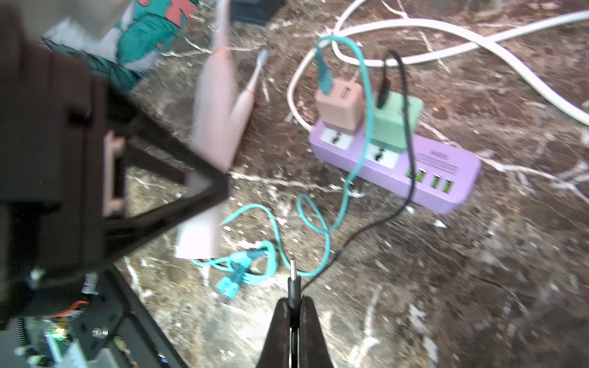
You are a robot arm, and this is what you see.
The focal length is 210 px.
> How much extra depth does pixel (x=171, y=67) have over pixel (x=200, y=312) (m)?
It's 0.207 metres farther away.
> Does the camera see pixel (x=97, y=88) from a shorter distance than pixel (x=160, y=130)? Reply YES or NO.
YES
> Which one is more in the foreground, pixel (x=169, y=29) or pixel (x=333, y=241)?
It looks like pixel (x=333, y=241) is nearer.
> Depth estimate for pixel (x=384, y=343), please. (Unit: m)
About 0.179 metres from the camera.
> How far apart are pixel (x=384, y=343) and pixel (x=169, y=29) in real space, point to point (m)?
0.716 metres or so.
> What's the as-the-crow-flies distance from pixel (x=333, y=241) to pixel (x=97, y=88) (m)?
~0.206 metres
